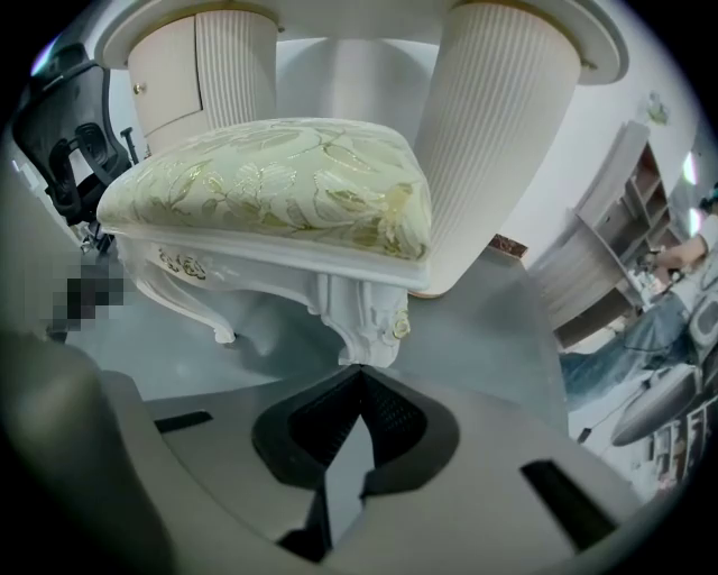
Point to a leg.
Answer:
(365, 327)

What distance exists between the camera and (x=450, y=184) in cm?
20.6

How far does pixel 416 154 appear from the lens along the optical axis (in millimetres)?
218

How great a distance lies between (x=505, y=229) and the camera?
67.0 centimetres

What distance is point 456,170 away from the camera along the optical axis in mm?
187
